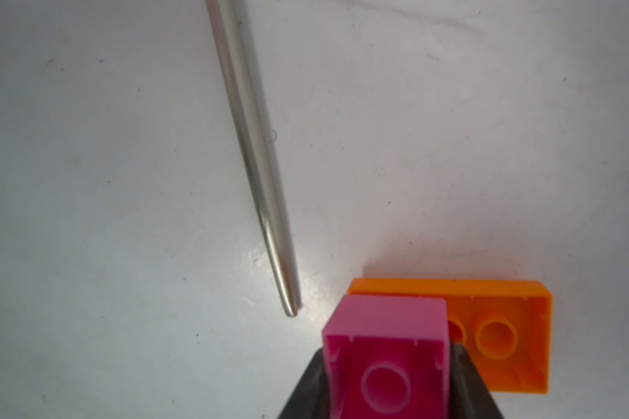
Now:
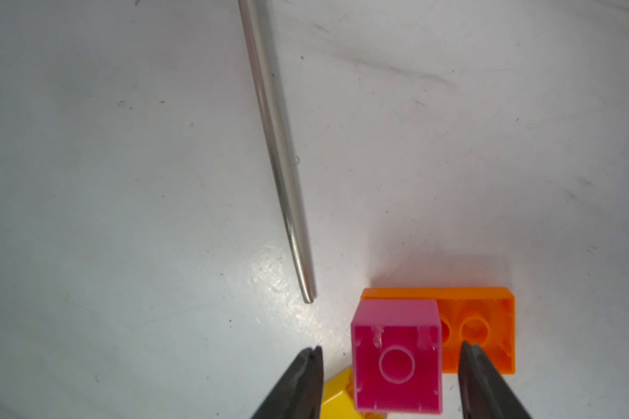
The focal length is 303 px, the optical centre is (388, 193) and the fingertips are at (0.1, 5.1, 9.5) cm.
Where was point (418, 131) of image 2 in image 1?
[431, 96]
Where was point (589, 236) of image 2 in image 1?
out of view
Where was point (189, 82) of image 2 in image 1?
[132, 34]
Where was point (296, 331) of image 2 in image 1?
[277, 349]
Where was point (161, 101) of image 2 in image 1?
[99, 59]
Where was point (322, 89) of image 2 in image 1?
[304, 40]
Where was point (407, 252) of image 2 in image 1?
[416, 254]
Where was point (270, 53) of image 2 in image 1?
out of view
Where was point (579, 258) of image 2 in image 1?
out of view
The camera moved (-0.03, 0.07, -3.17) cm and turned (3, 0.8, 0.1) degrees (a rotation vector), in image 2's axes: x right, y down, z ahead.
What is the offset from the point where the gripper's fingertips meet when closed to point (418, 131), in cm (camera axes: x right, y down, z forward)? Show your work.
Match in image 1: (431, 96)
Lens distortion: small
With the camera's turn undone = (431, 96) rotated by (-3, -0.8, -0.1) degrees = (426, 113)
Disparity in y = 113 - 131 = -18 px
Pixels from centre = 113 - 193 = -80 px
Depth = (focal length * move down - pixels from centre * move ahead) / disparity = (303 * 0.07 - (-80) * (-3.17)) / (-18) = (21.21 - 253.6) / (-18) = -232.39 / (-18) = 12.9 cm
Right of the camera ~ 1.3 cm
Down from the camera ~ -2.4 cm
From the fingertips = (right, down, depth) - fingertips = (1.3, -2.4, 12.9) - (0.1, 5.1, 9.5) = (1.2, -7.5, 3.4) cm
Would the fingertips close on that exact spot? no
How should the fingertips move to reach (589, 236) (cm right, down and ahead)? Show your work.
Match in image 1: out of view, so can't triangulate
Depth by eye ~ 13.5 cm
Right of the camera = (x - centre x) * depth / focal length = (589 - 388) * 13.5 / 303 = 9.0 cm
Down from the camera = (y - centre y) * depth / focal length = (236 - 193) * 13.5 / 303 = 1.9 cm
From the fingertips = (right, down, depth) - fingertips = (9.0, 1.9, 13.5) - (0.1, 5.1, 9.5) = (8.9, -3.2, 4.0) cm
Would the fingertips close on that exact spot? no
